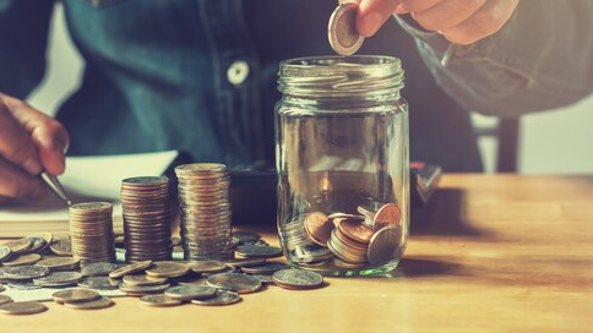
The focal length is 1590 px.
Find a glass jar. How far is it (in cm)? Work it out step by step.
Location: (342, 164)
Edge pixels: (339, 56), (347, 274)
Apparent span = √((347 - 339)² + (274 - 56)²) = 218 px
Actual span ≈ 9.9 cm
Distance from the camera = focal length × actual span / apparent span = 1590 × 9.9 / 218 = 72.2 cm
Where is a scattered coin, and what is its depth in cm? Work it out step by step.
Location: (235, 282)
Edge pixels: (207, 279), (262, 285)
Apparent span = √((262 - 207)² + (285 - 279)²) = 55 px
Actual span ≈ 2.4 cm
Distance from the camera = focal length × actual span / apparent span = 1590 × 2.4 / 55 = 69.4 cm
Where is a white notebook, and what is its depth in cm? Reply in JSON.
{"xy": [21, 212], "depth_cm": 81.6}
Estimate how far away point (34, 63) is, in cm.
110.3
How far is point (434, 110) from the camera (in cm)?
105.4
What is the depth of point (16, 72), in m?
1.08
